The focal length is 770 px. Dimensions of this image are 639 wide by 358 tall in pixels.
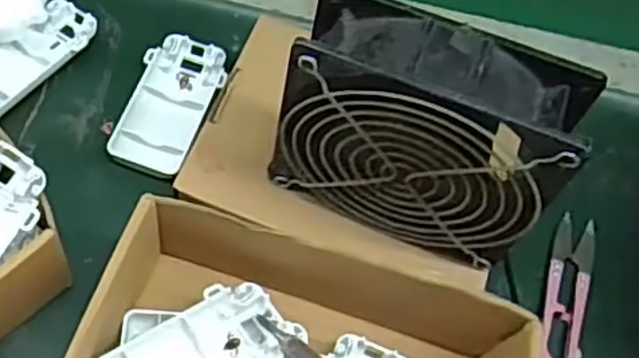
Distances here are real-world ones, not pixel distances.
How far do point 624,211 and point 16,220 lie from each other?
0.355m

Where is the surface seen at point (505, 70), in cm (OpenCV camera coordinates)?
(7.3, -4.4, 31.6)

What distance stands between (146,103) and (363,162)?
0.546ft

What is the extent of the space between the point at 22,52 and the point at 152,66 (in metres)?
0.083

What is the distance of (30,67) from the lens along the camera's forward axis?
455mm

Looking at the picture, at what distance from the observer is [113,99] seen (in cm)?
46.6

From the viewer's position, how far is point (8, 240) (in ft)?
1.176

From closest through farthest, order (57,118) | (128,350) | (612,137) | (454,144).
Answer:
(454,144) < (128,350) < (57,118) < (612,137)

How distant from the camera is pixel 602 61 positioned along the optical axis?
0.541 meters

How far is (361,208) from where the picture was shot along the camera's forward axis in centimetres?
39.3

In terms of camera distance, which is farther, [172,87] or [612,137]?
[612,137]

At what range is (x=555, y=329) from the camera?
449mm

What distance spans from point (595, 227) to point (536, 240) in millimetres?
37

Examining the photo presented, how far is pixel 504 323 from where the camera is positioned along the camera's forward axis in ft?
1.269

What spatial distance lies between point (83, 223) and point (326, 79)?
209 millimetres

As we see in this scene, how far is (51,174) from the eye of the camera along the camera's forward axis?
447mm

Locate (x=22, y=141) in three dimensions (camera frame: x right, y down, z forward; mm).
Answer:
(-180, -22, 447)

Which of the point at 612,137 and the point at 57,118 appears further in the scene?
the point at 612,137

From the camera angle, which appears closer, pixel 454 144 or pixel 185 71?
pixel 454 144

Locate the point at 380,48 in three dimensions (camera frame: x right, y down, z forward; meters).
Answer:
(0.024, -0.054, 0.318)

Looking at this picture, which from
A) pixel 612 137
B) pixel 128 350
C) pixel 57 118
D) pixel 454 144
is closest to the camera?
pixel 454 144

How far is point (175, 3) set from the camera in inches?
20.07

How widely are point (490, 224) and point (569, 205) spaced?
149 millimetres
